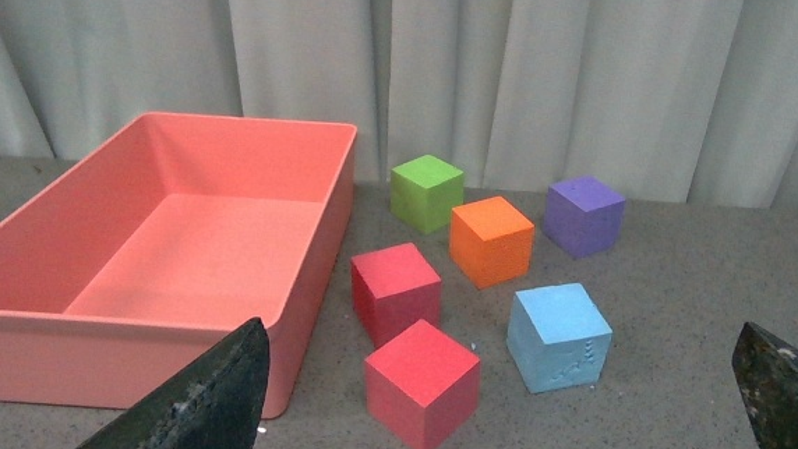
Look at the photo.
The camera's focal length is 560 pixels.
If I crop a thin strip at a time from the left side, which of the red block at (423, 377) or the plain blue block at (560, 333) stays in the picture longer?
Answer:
the plain blue block
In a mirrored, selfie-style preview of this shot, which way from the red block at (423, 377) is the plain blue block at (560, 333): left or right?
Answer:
left
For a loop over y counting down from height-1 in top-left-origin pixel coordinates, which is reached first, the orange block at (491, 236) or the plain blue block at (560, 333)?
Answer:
the plain blue block
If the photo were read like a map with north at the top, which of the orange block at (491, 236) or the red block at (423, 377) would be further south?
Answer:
the red block
